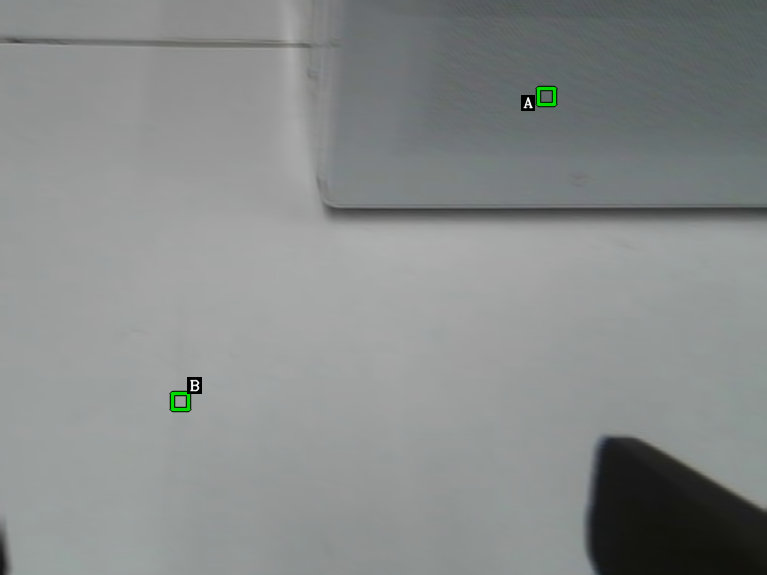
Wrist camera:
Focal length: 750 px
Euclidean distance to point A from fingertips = 16.8 inches
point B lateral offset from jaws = 2.6 inches left
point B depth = 17.1 inches
